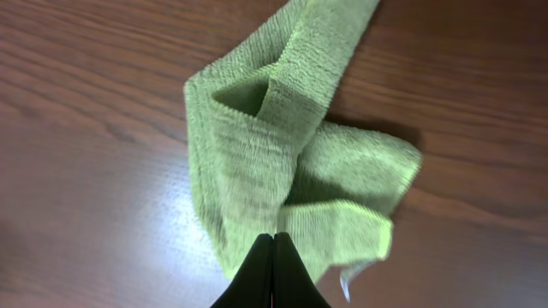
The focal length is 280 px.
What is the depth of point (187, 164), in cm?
23.1
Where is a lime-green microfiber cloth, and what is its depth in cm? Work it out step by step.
Location: (331, 168)
Edge pixels: (263, 24), (330, 265)
Apparent span = √((330 - 263)² + (265 - 24)²) = 250 px
Physical span ≈ 18.4 cm
Distance from the camera = focal length · physical span / apparent span = 280 · 18.4 / 250 = 20.6 cm
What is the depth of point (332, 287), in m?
0.237
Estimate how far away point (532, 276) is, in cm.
21.5
